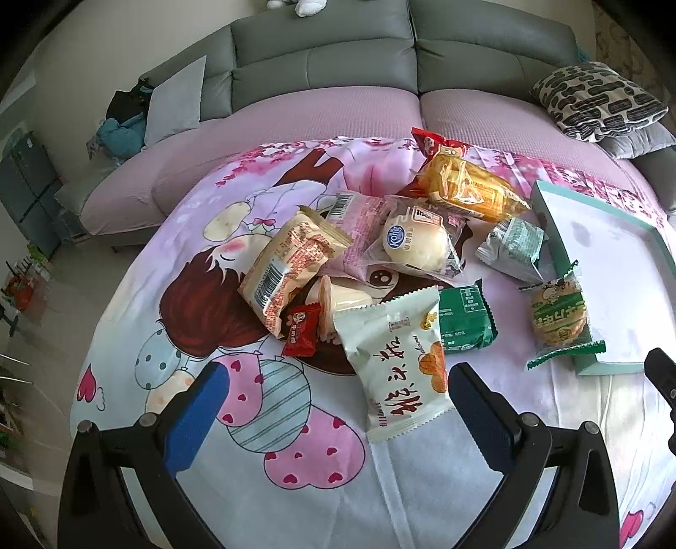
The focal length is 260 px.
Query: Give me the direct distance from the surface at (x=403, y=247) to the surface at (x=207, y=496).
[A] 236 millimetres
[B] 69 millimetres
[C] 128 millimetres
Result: A
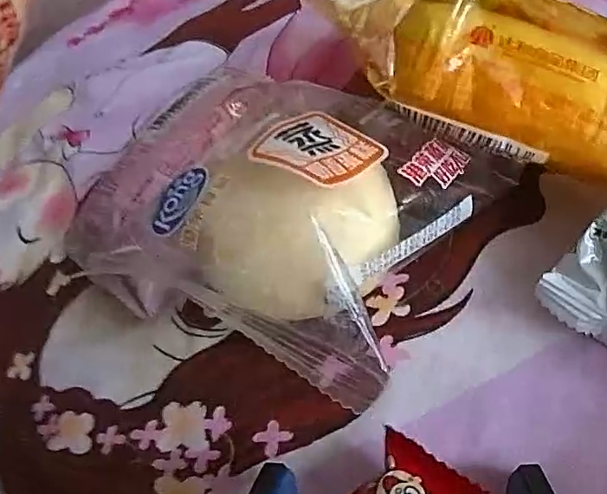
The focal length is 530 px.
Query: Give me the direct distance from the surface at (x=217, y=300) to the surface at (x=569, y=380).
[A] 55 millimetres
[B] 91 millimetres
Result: B
